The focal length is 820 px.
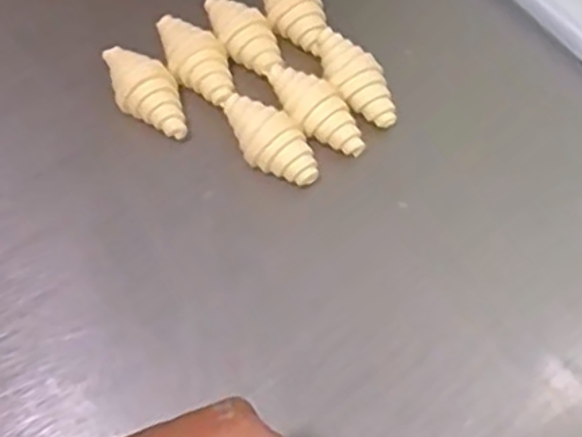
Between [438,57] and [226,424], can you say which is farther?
[438,57]

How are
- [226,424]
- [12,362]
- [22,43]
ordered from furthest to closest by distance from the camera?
[22,43], [12,362], [226,424]

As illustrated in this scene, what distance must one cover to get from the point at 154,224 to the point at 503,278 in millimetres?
274

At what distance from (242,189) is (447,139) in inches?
7.17

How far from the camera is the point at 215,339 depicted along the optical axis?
1.958ft

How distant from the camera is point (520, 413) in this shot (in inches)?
22.93

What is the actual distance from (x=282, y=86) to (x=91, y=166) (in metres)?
0.168

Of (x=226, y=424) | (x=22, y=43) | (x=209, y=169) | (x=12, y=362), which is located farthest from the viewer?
(x=22, y=43)

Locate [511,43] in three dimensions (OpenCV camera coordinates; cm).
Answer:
(20.6, -16.3, 74.5)

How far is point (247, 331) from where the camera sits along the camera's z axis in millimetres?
602

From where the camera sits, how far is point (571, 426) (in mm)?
573

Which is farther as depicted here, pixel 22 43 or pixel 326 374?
pixel 22 43

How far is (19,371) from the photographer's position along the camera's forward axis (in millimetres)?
587

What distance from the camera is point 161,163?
0.672m

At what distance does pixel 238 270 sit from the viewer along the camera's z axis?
625mm

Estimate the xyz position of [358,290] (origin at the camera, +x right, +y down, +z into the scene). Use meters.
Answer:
(0.052, 0.054, 0.627)

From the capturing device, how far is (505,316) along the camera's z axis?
2.044 feet

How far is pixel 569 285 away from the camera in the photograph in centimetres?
63.5

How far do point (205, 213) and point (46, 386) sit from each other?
0.553 ft

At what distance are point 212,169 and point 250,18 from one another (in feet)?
0.469

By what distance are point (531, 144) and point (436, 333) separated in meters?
0.198

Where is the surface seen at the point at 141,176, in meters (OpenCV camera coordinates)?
(-0.120, -0.035, 0.662)

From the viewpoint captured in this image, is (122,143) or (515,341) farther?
(122,143)
